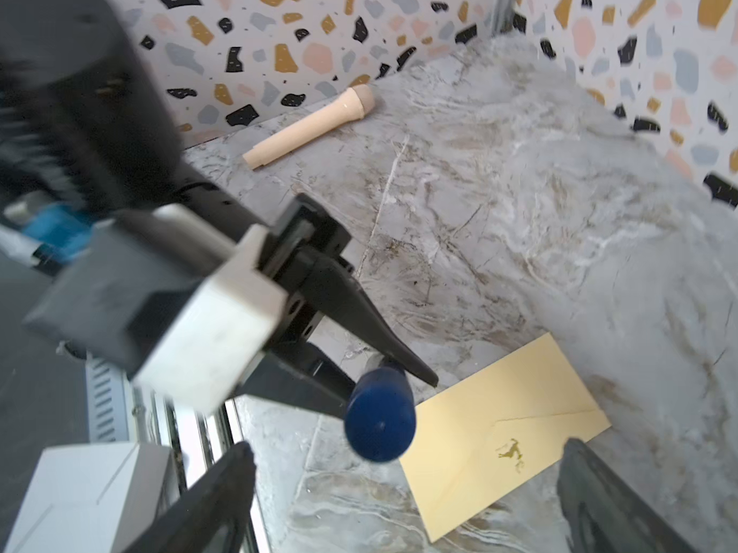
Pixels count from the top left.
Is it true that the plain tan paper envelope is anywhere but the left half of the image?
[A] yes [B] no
A
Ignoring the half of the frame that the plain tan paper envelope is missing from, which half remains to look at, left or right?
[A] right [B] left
A
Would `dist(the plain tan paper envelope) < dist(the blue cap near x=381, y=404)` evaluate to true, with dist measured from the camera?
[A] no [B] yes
A
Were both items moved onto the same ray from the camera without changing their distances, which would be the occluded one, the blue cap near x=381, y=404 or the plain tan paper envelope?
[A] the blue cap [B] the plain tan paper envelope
B
